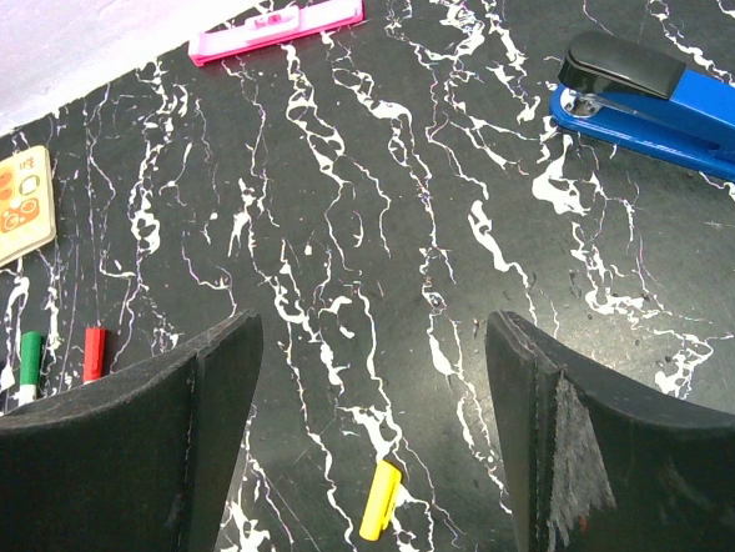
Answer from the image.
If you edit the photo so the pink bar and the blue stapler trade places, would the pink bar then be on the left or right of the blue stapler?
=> right
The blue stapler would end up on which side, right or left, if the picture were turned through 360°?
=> right
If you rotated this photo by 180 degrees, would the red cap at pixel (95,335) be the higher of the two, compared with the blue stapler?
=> yes
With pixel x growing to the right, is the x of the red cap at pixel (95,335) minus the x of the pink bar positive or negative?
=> negative
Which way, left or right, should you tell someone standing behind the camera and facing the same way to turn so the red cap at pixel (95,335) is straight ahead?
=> left
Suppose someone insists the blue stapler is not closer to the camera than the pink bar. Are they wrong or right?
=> wrong
